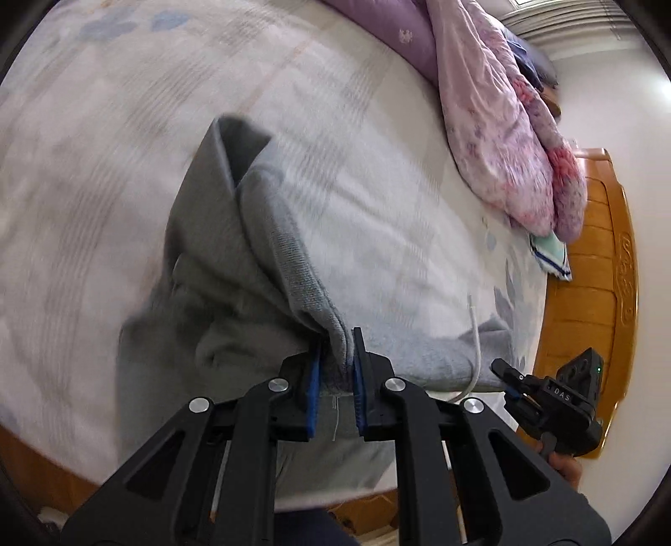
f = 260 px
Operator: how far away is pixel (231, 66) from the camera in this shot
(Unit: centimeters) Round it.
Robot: Around 23 centimeters
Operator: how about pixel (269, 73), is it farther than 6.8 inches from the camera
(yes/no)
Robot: Yes
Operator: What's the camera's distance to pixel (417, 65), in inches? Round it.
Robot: Around 16 inches
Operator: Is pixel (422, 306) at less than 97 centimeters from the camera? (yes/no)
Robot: Yes
